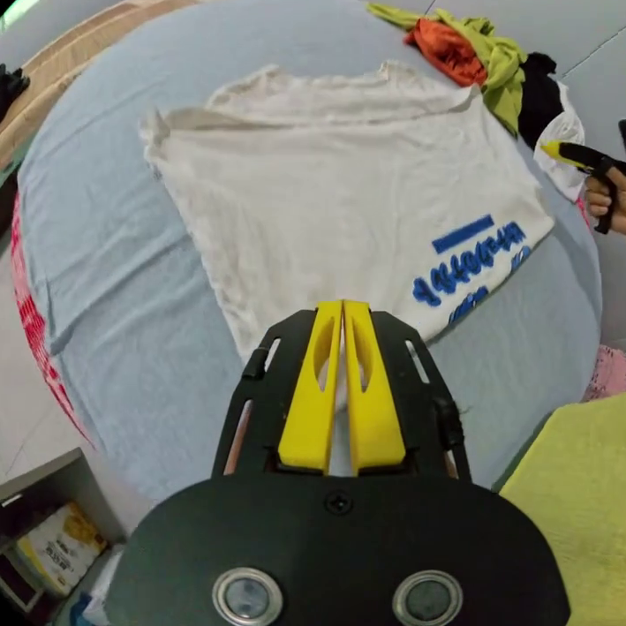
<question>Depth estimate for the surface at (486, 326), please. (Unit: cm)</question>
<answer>28.2 cm</answer>
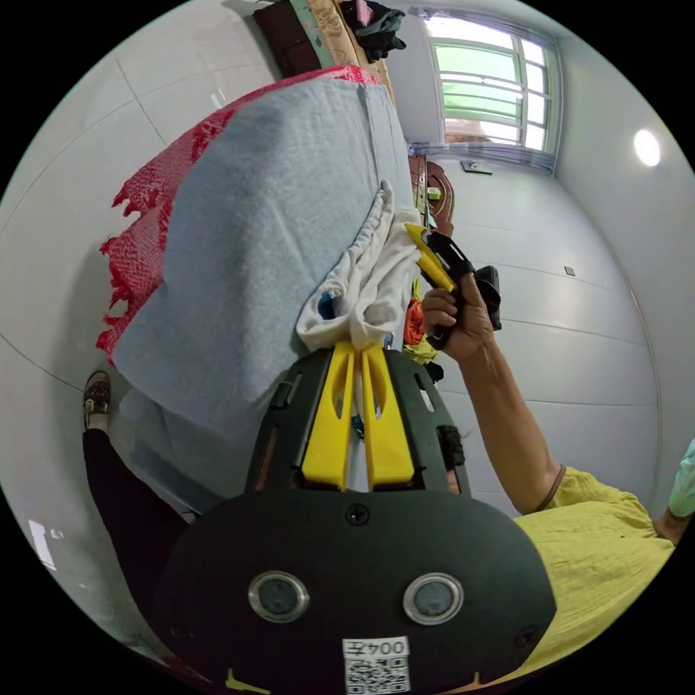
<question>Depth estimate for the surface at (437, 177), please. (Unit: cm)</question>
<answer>221.9 cm</answer>
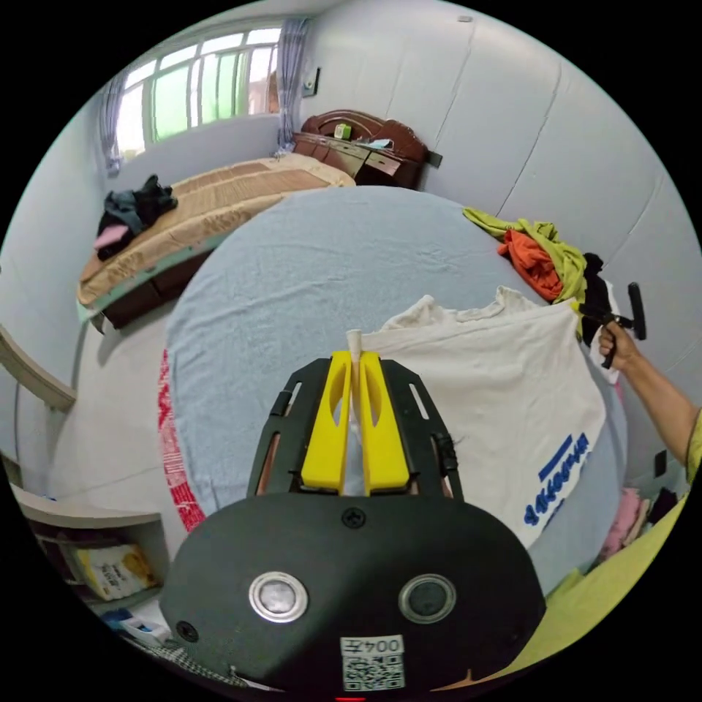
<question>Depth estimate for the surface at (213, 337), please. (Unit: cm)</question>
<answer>27.1 cm</answer>
